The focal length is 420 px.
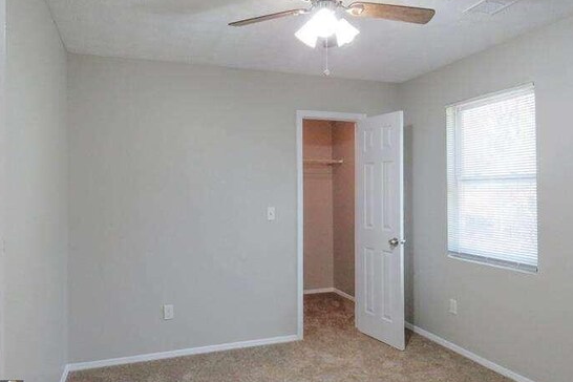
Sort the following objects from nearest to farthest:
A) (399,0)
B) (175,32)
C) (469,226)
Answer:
(399,0)
(175,32)
(469,226)

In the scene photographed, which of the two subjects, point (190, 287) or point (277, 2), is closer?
point (277, 2)

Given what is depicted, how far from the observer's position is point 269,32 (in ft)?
9.29

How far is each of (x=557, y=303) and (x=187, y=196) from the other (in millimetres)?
2808

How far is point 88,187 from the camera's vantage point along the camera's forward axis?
3320mm

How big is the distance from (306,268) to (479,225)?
2624mm

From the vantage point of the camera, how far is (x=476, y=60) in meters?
3.29

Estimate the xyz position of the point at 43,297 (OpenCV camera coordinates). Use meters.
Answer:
(-1.34, 0.59, 2.37)

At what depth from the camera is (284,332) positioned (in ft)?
12.7

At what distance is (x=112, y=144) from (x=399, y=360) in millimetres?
2863

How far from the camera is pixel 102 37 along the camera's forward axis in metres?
2.94

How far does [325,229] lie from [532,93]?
321 cm

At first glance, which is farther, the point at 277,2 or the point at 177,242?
the point at 177,242

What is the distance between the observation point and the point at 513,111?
305 cm

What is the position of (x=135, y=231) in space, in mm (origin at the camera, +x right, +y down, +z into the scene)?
(-1217, 325, 3438)

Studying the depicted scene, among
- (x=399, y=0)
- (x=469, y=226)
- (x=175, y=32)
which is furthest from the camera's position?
(x=469, y=226)

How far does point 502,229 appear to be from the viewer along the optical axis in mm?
3161

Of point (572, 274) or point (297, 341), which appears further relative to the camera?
point (297, 341)

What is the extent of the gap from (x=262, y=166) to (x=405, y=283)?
1848 mm

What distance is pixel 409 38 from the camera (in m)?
2.96

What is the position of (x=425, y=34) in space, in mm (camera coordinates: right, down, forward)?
(969, -1093, 2881)

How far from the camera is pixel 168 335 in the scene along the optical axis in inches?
139

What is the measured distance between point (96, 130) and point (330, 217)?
3.21 metres
